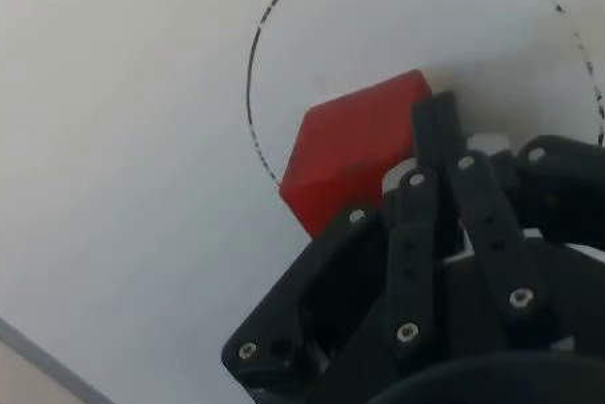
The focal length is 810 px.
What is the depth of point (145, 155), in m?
0.343
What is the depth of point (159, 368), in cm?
46.3
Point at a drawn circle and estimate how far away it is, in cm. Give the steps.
Pixel: (377, 11)
Edges: (247, 73), (574, 29)
Size in pixels = √((574 − 247)² + (73 − 29)²) = 330 px
Physical size ≈ 11.8 cm
Depth = focal length × physical size ÷ size in pixels = 810 × 11.8 ÷ 330 = 29.0 cm
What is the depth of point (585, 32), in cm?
27.0
